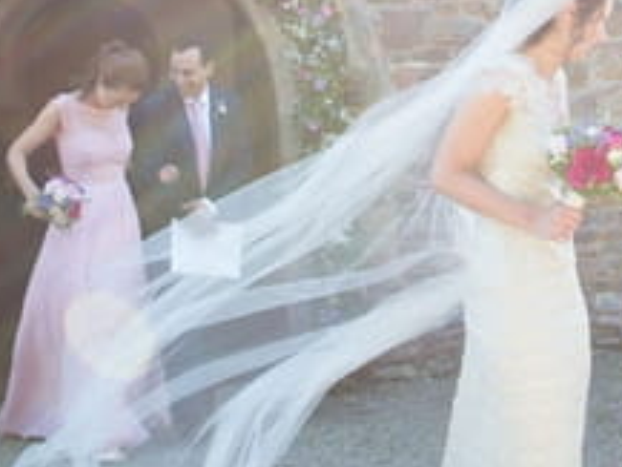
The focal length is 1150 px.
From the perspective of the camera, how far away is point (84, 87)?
6.13 metres

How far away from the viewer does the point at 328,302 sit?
5.84 metres

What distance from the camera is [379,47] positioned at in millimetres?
7019

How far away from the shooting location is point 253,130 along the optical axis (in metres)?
7.51

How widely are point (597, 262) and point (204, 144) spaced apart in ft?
8.57

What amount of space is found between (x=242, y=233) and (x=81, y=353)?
212cm

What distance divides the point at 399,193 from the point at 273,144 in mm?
1152

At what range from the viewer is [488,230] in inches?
126

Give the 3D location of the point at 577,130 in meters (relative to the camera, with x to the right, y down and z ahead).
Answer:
(0.72, -0.28, 3.09)

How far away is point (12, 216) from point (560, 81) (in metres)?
5.19

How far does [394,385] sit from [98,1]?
3.56 metres

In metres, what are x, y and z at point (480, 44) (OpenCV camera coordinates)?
(0.52, -0.59, 3.52)

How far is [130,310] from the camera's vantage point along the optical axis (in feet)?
13.6

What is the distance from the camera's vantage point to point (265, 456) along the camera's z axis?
3582 mm

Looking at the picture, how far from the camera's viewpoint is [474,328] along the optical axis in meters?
3.24

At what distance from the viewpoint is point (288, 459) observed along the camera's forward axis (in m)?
5.56

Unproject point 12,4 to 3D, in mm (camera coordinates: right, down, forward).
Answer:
(-1753, -1345, 6612)
